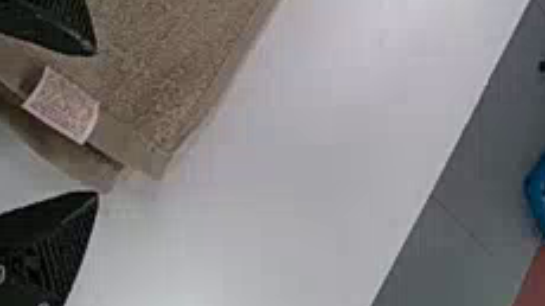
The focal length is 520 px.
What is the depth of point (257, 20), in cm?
26.4
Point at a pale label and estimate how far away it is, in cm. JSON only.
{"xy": [62, 103], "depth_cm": 20.0}
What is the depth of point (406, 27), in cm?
32.4
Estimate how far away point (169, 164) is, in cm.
24.6
